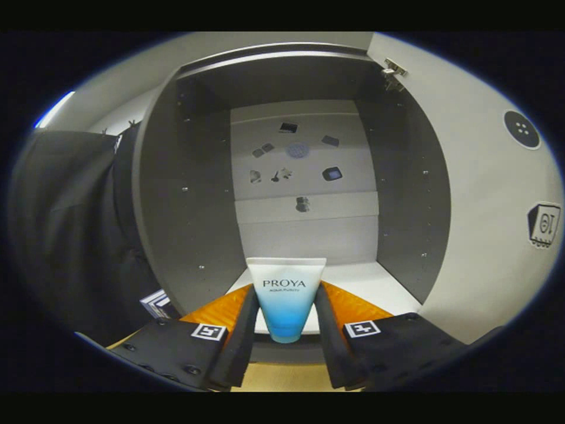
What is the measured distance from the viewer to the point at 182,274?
25.0 centimetres

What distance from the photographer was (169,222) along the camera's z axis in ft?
0.793

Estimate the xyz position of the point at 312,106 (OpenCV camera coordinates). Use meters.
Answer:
(0.088, -0.365, 0.496)

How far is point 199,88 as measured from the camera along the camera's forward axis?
1.030 feet

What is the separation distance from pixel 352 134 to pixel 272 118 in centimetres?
24.0

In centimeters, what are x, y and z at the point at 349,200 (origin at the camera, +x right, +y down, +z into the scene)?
(18.0, -3.6, 49.5)

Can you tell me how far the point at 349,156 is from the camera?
1.620 ft

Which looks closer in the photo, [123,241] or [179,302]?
[179,302]

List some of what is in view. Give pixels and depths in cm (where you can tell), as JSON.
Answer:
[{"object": "white door", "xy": [483, 194]}, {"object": "pale back panel", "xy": [305, 171], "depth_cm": 51.2}, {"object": "hinge", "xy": [392, 70]}, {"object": "square sticker", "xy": [544, 224]}, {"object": "cabinet", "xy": [180, 194], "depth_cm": 27.9}, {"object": "round black disc", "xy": [522, 129]}]

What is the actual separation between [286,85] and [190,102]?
245 mm

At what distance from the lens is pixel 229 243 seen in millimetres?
455

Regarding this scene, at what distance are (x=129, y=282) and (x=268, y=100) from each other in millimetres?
1345

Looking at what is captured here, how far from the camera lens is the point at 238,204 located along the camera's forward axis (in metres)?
0.533

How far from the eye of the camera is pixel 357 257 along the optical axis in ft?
1.666

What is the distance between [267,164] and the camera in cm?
52.3

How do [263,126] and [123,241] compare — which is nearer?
[263,126]

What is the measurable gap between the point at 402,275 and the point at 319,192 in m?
0.317
